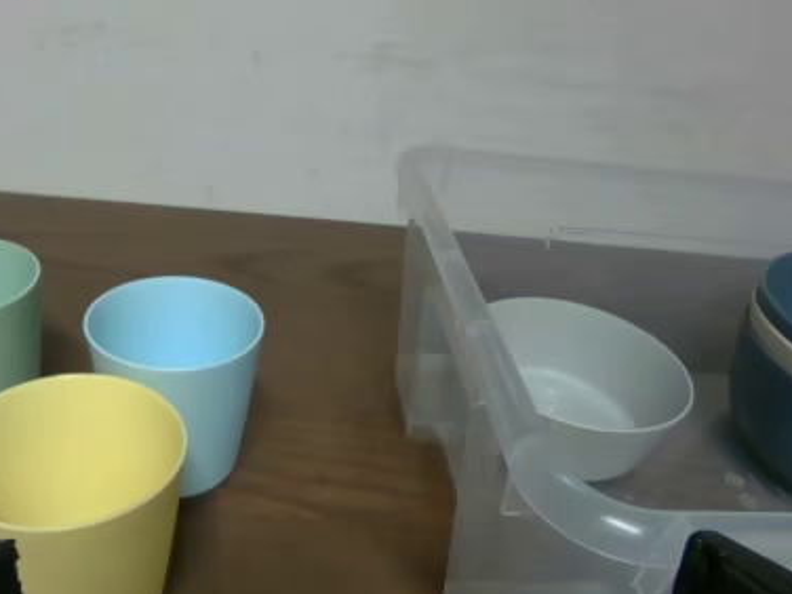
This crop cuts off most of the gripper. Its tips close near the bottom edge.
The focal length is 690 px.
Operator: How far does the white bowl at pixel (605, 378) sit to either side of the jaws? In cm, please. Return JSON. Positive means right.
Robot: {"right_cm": 15}
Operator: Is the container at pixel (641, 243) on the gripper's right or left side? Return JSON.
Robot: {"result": "right"}
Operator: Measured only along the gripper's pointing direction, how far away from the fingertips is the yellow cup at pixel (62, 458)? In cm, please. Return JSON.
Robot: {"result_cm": 15}
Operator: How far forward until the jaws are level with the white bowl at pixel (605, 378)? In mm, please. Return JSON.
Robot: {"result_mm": 263}
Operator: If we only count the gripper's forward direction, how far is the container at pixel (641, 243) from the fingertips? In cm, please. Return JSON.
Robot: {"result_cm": 31}
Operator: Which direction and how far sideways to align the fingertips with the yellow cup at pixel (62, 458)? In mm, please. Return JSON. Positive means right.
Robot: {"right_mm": -107}
